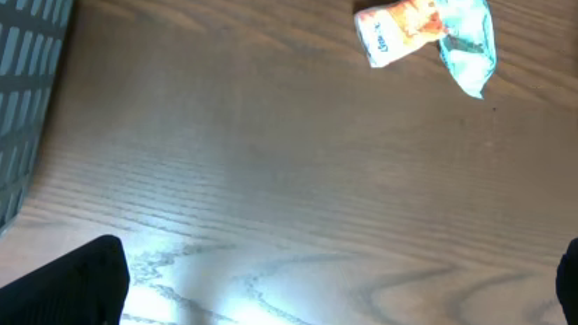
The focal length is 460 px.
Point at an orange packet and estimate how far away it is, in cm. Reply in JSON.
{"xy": [399, 25], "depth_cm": 39.8}
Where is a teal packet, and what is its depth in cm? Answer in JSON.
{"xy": [468, 44], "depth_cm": 41.3}
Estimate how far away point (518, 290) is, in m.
0.471
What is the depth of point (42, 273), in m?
0.075
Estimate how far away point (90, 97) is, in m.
0.380
